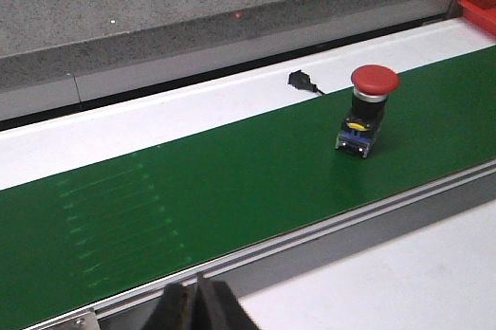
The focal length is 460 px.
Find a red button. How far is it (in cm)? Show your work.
Pixel: (373, 80)
Opposite edges: (352, 80), (398, 80)
Size in the image = 398 - 352 = 46 px
Real size: about 3.5 cm
Distance from the camera = focal length * real size / size in the image = 460 * 3.5 / 46 = 35.0 cm
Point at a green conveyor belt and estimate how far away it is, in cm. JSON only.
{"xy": [1, 261], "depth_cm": 36.8}
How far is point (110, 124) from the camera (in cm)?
59.0
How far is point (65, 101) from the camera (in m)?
0.600
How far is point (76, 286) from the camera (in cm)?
34.9
